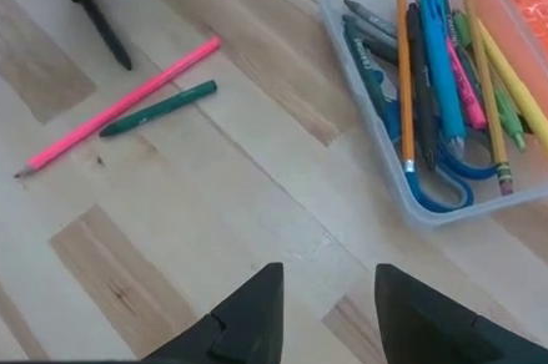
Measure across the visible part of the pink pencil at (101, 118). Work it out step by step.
Actual size ~ 17.3 cm
Edges: (15, 176), (219, 41)
Size in the image = sqrt((219 - 15)**2 + (176 - 41)**2) = 245 px
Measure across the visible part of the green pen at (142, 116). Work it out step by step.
Actual size ~ 8.8 cm
Edges: (100, 135), (216, 85)
Size in the image = sqrt((216 - 100)**2 + (135 - 85)**2) = 126 px
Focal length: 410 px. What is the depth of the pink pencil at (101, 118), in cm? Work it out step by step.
Distance from the camera = focal length * actual size / size in the image = 410 * 17.3 / 245 = 29.0 cm
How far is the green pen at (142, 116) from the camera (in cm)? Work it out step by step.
Distance from the camera = focal length * actual size / size in the image = 410 * 8.8 / 126 = 28.6 cm
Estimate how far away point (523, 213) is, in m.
0.274
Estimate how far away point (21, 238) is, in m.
0.251
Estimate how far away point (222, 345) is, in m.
0.062
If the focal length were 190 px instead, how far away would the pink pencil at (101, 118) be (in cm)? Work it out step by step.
Distance from the camera = focal length * actual size / size in the image = 190 * 17.3 / 245 = 13.4 cm
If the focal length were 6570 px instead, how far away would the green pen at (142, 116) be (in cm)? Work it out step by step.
Distance from the camera = focal length * actual size / size in the image = 6570 * 8.8 / 126 = 458.9 cm
